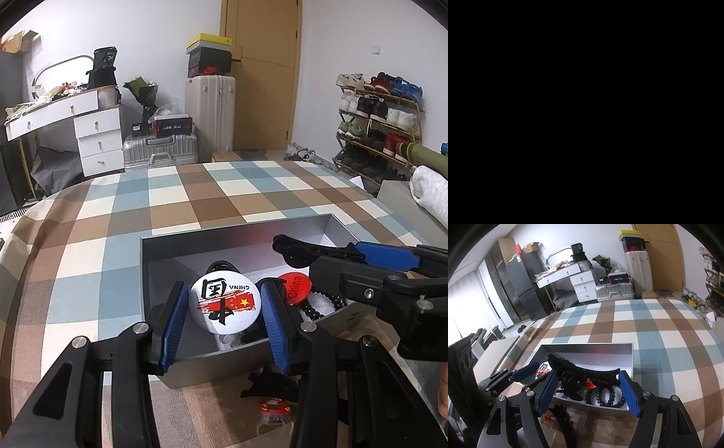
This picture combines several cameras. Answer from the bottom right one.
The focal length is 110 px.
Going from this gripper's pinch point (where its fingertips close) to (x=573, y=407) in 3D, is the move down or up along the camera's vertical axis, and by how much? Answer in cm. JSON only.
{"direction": "down", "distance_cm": 6.8}

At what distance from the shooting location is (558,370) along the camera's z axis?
11.9cm

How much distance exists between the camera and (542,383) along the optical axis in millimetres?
86

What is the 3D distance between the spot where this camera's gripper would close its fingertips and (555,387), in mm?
48

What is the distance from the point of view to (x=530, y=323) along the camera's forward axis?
199.3 cm

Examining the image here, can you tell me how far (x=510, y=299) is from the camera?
182.9cm

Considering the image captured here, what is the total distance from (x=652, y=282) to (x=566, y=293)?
1533mm

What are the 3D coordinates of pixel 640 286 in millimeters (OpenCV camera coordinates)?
(707, -779, 1179)

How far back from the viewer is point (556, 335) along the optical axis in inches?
14.17

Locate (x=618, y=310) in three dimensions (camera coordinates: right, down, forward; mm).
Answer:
(110, -123, 371)

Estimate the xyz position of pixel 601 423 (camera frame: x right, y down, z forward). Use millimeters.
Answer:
(19, 122, 129)

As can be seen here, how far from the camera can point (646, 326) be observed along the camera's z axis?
0.27m

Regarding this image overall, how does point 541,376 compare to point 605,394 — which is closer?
point 541,376

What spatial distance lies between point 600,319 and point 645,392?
1.026 feet

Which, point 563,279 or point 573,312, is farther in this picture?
point 563,279

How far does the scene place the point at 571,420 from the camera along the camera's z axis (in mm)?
142

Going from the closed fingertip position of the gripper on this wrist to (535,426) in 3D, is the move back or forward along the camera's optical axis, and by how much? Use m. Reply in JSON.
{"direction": "back", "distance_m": 0.089}

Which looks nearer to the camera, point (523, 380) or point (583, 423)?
point (583, 423)

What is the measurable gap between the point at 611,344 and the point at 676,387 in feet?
0.47

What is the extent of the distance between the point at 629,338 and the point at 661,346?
3.28 inches

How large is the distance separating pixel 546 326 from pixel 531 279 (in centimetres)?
167.4

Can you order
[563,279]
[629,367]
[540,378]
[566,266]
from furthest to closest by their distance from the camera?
[563,279] > [566,266] > [629,367] > [540,378]

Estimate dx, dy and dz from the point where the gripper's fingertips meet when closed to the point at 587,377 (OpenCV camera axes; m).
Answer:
(-0.003, 0.000, -0.017)

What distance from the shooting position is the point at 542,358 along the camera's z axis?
0.21m

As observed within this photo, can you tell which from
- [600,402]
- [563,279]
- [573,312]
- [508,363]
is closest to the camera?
[600,402]

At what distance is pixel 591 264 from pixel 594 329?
61.18 inches

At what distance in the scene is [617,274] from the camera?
3.371 feet
